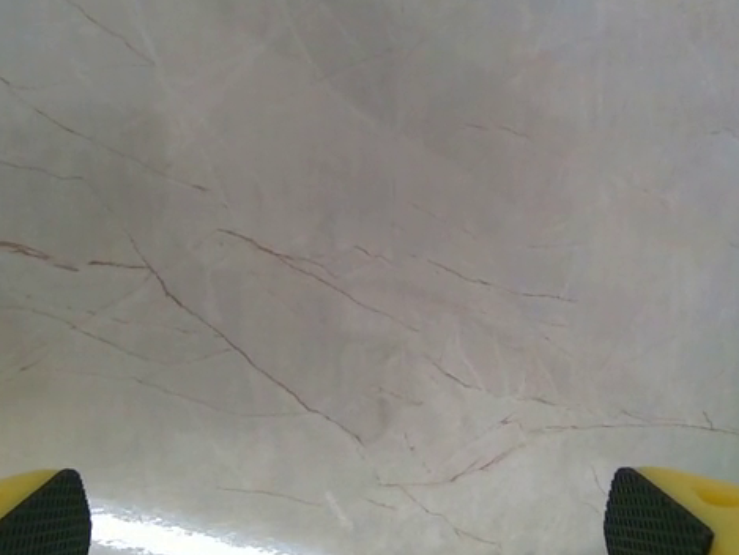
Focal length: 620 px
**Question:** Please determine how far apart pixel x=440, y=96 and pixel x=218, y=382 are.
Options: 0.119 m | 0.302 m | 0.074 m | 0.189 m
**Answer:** 0.074 m

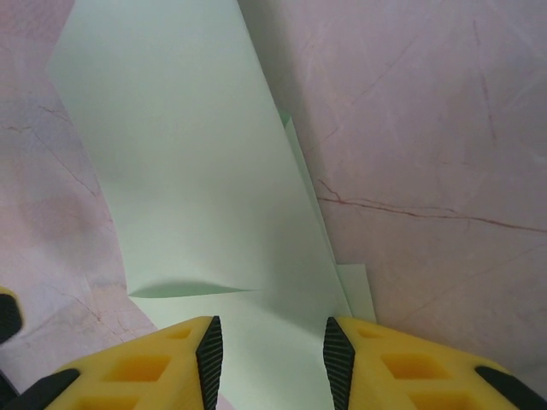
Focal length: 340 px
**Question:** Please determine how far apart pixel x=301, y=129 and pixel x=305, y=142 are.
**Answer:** 0.003 m

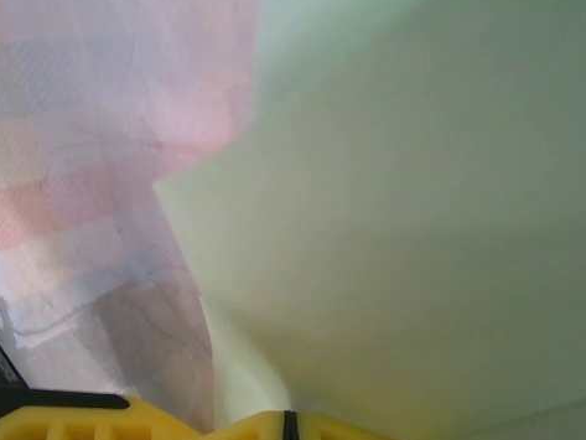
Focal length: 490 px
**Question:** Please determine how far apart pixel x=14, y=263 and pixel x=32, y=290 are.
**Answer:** 0.021 m

